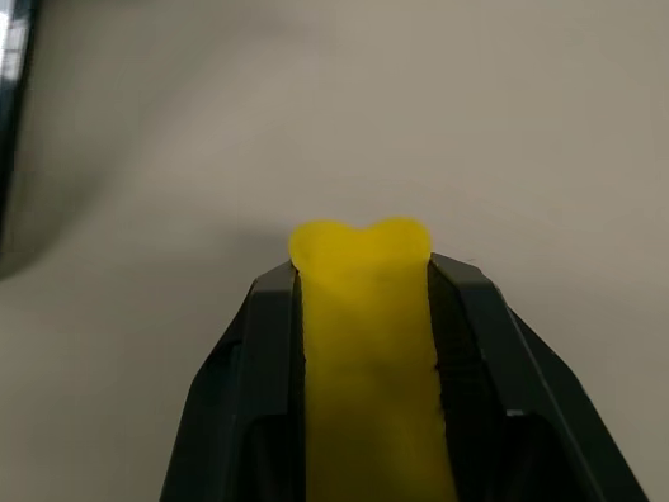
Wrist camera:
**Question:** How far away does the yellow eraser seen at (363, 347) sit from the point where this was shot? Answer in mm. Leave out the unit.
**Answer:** 84

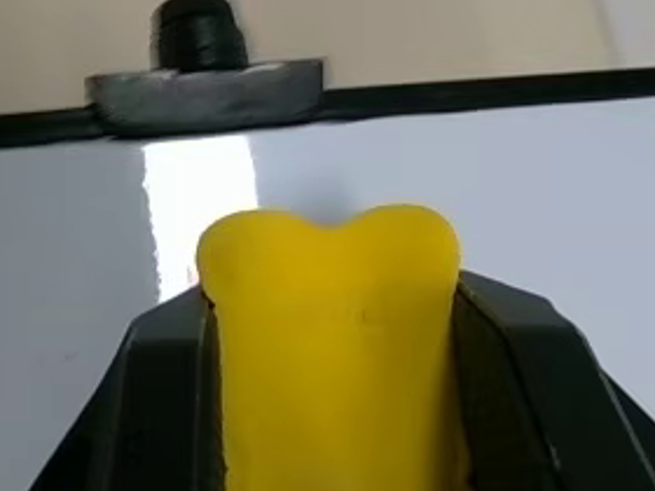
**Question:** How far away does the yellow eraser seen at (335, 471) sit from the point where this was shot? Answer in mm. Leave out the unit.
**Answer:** 89

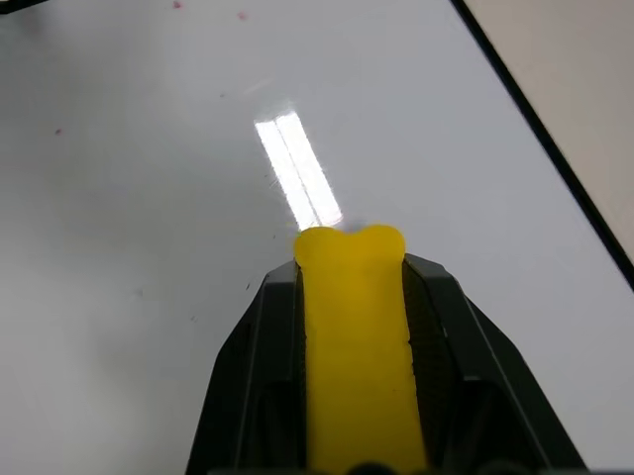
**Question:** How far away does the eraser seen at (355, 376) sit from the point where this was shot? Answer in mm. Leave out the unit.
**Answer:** 78

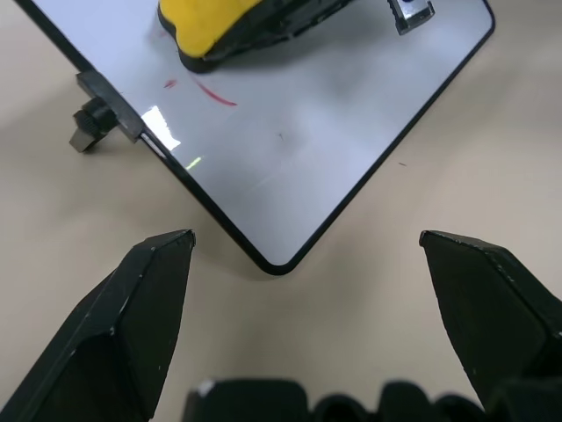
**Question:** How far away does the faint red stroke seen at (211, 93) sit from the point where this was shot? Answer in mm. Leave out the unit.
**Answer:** 165

